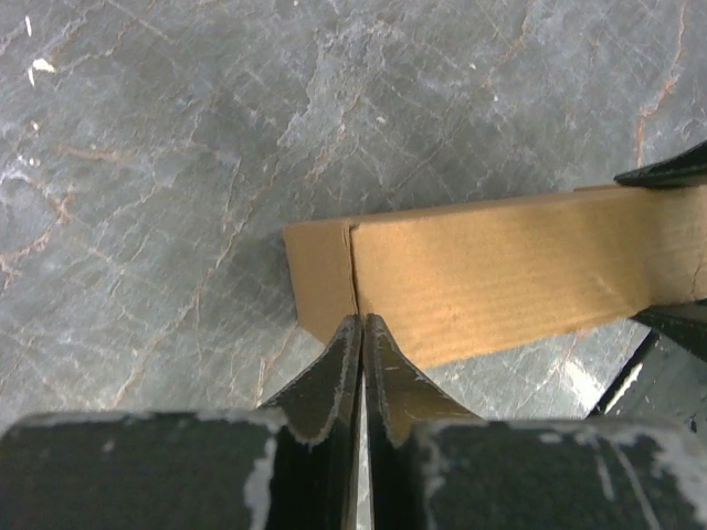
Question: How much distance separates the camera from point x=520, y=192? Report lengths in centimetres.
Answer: 29.1 cm

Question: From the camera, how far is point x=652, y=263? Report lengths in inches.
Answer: 7.5 in

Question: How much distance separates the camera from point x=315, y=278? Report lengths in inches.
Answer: 7.6 in

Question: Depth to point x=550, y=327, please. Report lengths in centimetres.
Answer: 17.2 cm

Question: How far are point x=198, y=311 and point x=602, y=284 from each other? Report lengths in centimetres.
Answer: 17.4 cm

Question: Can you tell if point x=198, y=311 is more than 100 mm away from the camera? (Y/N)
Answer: Y

